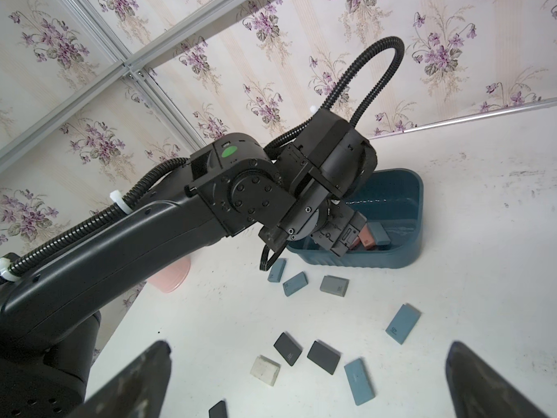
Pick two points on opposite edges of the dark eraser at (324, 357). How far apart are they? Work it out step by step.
Real size ≈ 4.4 cm
Opposite edges: (310, 348), (336, 365)
Size in the image = sqrt((336 - 310)^2 + (365 - 348)^2) = 31 px
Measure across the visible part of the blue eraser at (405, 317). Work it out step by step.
Real size ≈ 4.7 cm
Opposite edges: (393, 337), (413, 307)
Size in the image = sqrt((413 - 393)^2 + (337 - 307)^2) = 36 px
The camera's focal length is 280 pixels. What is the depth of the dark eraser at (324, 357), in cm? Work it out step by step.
Depth = focal length * real size / size in the image = 280 * 4.4 / 31 = 39.7 cm
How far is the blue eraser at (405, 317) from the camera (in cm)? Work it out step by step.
Depth = focal length * real size / size in the image = 280 * 4.7 / 36 = 36.6 cm
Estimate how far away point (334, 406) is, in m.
0.361
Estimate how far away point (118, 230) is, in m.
0.216
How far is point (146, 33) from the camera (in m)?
0.711
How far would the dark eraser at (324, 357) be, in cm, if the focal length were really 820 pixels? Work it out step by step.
Depth = focal length * real size / size in the image = 820 * 4.4 / 31 = 116.4 cm
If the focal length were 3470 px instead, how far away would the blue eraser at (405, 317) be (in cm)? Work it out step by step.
Depth = focal length * real size / size in the image = 3470 * 4.7 / 36 = 453.0 cm
